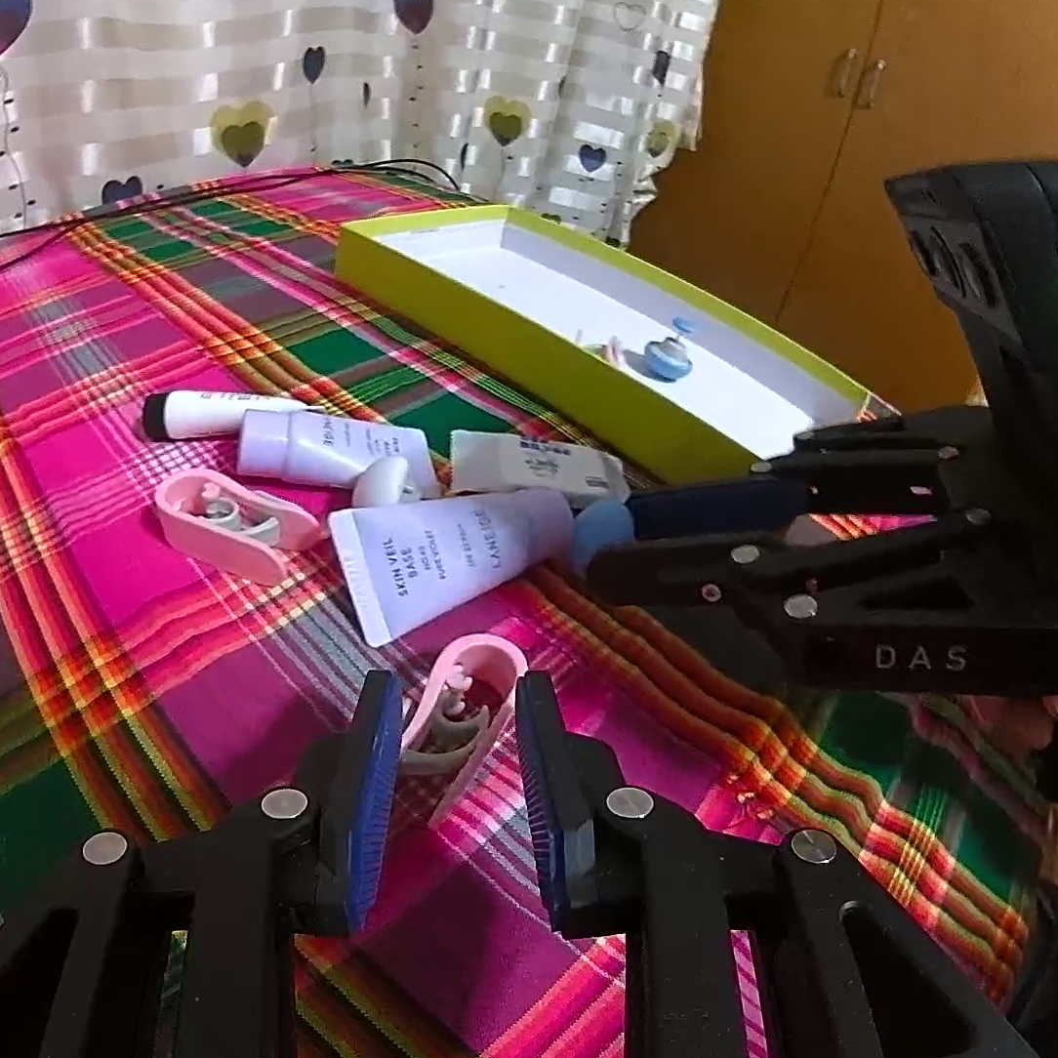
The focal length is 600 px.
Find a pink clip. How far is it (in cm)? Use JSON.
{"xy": [237, 528], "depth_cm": 17.1}
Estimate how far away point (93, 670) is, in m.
0.138
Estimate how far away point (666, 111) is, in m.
0.815
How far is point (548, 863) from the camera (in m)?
0.075
